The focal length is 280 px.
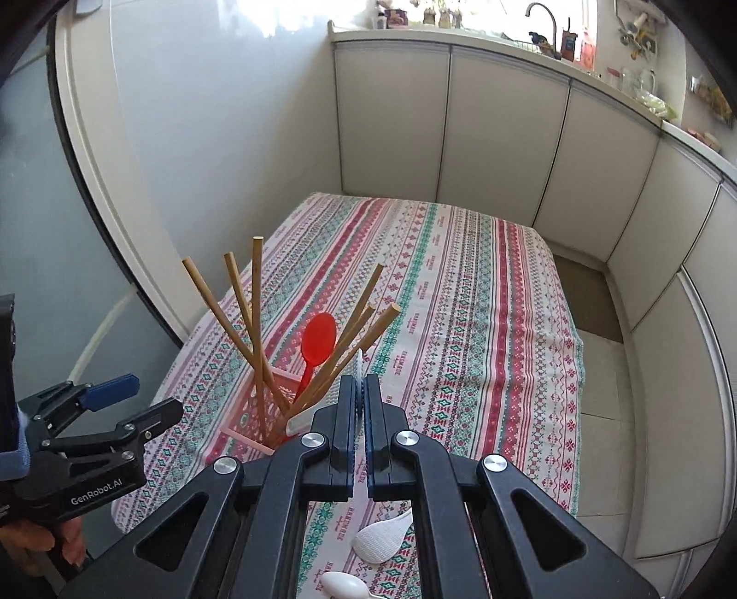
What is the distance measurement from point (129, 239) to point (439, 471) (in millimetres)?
392

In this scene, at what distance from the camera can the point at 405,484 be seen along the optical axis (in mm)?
66

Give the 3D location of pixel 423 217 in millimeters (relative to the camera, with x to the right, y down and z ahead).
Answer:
(139, -205, 583)

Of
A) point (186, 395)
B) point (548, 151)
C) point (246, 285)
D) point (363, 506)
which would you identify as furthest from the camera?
point (548, 151)

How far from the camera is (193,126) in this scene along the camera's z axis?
385 mm

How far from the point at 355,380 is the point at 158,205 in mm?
499

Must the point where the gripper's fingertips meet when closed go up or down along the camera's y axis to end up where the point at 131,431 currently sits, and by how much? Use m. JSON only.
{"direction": "down", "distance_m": 0.031}

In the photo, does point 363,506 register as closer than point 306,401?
No

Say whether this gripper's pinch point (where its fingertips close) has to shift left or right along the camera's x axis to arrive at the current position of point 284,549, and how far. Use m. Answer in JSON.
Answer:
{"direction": "left", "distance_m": 0.016}

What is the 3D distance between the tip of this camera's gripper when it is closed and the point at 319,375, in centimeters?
8.4

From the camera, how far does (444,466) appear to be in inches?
2.57

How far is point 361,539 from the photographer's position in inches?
8.90

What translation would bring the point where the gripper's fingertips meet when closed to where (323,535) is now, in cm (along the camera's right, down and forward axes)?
(-4.0, 20.3, 10.1)

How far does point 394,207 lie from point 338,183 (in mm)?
580

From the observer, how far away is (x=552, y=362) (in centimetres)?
35.0

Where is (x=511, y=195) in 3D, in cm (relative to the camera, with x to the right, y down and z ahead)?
(55.7, -42.7, 87.4)

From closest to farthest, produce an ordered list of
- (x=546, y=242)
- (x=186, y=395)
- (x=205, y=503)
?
(x=205, y=503) < (x=186, y=395) < (x=546, y=242)

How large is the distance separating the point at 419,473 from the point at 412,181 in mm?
1095

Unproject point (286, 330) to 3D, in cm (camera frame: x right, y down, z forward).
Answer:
(-10.6, 2.7, 39.9)

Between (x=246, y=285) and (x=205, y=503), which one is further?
(x=246, y=285)

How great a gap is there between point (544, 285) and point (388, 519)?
0.46 m

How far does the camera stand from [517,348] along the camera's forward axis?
0.37m

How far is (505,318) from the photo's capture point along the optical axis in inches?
16.00

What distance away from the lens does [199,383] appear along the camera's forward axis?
1.123ft

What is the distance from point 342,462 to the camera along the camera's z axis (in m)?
0.07

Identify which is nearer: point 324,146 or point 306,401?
point 306,401

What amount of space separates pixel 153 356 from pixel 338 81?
3.333 ft
